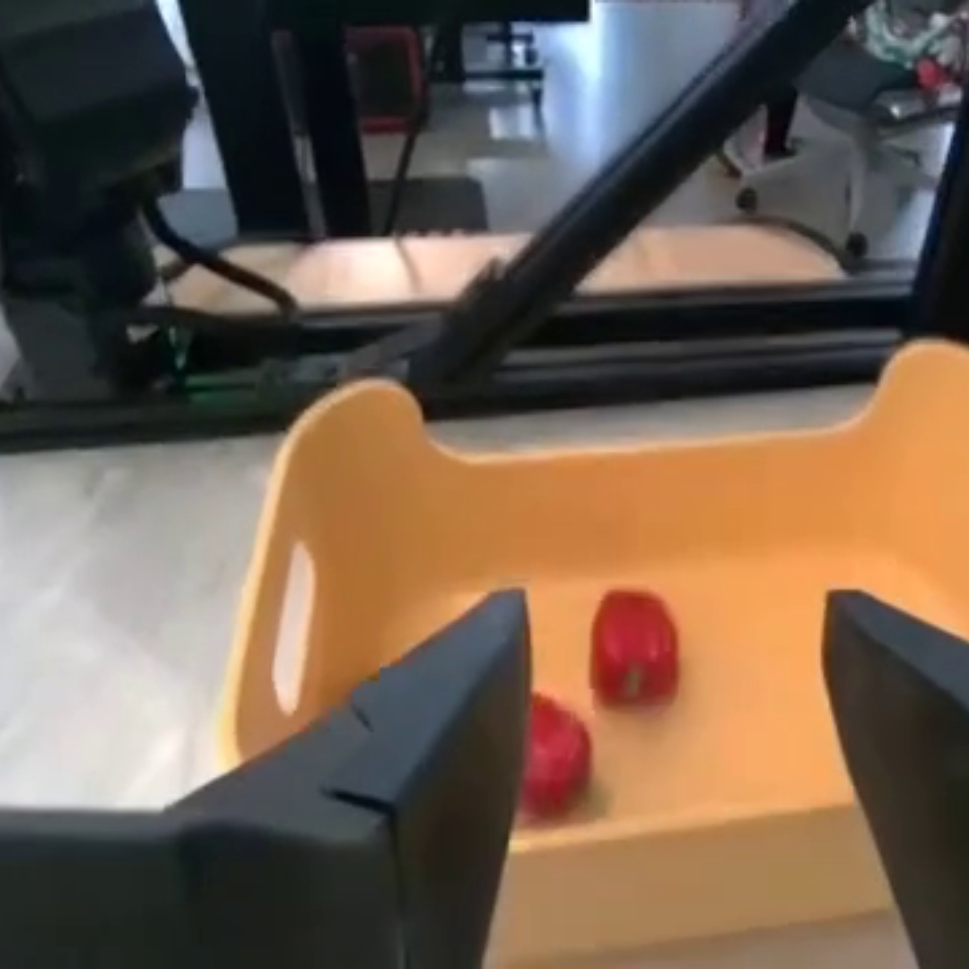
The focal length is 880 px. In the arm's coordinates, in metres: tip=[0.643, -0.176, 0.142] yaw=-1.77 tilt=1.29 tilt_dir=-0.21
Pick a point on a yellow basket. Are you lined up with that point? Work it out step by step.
Yellow basket: at (757, 582)
Where the gripper would land if lowered straight down: (661, 843)
Gap right in the picture ≈ 0.042 m
Gap up in the picture ≈ 0.131 m
Picture right, in the arm's axes = (cos(yaw), sin(yaw)) = (cos(-1.77), sin(-1.77)) = (-0.198, -0.980)
Picture up, in the arm's axes = (-sin(yaw), cos(yaw)) = (0.980, -0.198)
Move = gap right · picture right + gap up · picture up = 0.042 · (-0.198, -0.980) + 0.131 · (0.980, -0.198) = (0.120, -0.067) m
Target = tip + move = (0.643, -0.176) + (0.120, -0.067) = (0.763, -0.243) m
Length of the move = √(0.120² + (-0.067)²) = 0.137 m
Lined up (within 0.02 m)? 0.137 ≥ 0.02, so no
